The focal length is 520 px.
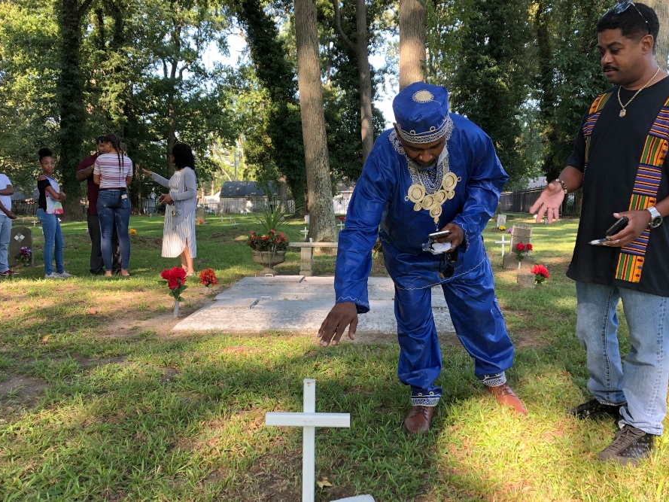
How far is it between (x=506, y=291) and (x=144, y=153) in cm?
3080

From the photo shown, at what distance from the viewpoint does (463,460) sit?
2.51 metres

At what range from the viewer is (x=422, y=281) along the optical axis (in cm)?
273

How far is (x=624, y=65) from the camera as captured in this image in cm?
232

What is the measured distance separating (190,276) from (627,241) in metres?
6.21

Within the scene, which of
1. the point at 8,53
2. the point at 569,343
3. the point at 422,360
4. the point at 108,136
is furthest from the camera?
the point at 8,53

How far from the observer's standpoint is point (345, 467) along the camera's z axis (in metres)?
2.47

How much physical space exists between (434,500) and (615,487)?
2.55 ft

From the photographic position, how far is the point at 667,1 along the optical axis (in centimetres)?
787

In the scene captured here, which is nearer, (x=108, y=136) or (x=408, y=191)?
(x=408, y=191)

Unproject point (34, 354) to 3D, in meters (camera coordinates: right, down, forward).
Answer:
(-2.36, 0.81, 4.08)

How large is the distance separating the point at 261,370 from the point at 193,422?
2.66 feet

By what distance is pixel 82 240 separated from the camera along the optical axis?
12864 millimetres

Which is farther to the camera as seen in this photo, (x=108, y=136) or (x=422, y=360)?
(x=108, y=136)

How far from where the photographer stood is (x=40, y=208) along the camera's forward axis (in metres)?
7.32

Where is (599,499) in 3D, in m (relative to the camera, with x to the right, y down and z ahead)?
(1.11, 1.04, 2.16)

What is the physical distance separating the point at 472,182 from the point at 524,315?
316cm

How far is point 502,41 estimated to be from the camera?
25088mm

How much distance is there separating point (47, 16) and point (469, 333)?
31926mm

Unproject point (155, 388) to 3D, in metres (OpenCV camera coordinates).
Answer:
(-1.17, 0.90, 3.38)

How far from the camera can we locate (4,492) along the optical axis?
2.27m

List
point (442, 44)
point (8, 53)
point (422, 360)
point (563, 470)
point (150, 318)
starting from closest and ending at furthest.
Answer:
point (563, 470) → point (422, 360) → point (150, 318) → point (442, 44) → point (8, 53)

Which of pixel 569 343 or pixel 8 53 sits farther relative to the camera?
pixel 8 53
